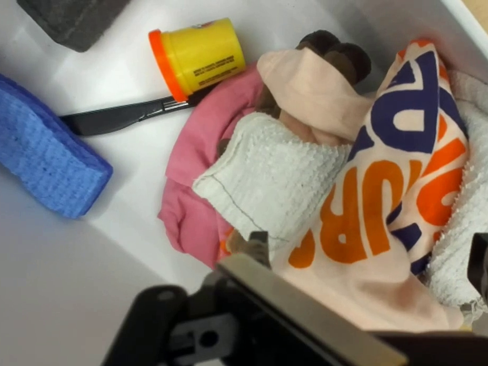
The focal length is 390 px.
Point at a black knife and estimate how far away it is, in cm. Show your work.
Pixel: (112, 118)
Opposite edges: (69, 127), (200, 101)
Span in the image = sqrt((200 - 69)^2 + (127 - 101)^2) = 134 px
Physical span ≈ 10.6 cm
Distance = focal length * physical span / span in the image = 390 * 10.6 / 134 = 30.9 cm
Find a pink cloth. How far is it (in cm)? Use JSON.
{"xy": [192, 211], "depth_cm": 31.5}
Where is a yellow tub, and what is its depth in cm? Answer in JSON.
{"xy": [201, 58], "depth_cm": 25.8}
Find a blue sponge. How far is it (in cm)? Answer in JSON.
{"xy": [32, 141], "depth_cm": 28.9}
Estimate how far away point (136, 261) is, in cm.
34.5
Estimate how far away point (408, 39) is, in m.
0.223
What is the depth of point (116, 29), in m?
0.292
